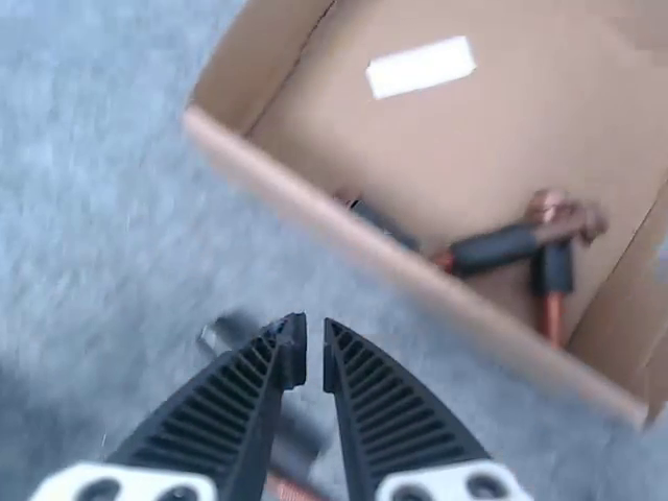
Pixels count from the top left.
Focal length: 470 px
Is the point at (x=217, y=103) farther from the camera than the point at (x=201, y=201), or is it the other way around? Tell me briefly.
The point at (x=201, y=201) is farther.
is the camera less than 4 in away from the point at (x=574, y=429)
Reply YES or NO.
NO
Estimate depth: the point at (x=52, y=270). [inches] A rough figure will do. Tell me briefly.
8 in from the camera.
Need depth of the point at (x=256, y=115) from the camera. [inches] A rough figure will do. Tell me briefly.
Estimated at 9 in.
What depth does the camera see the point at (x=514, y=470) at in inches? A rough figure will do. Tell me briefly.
9 in, roughly.
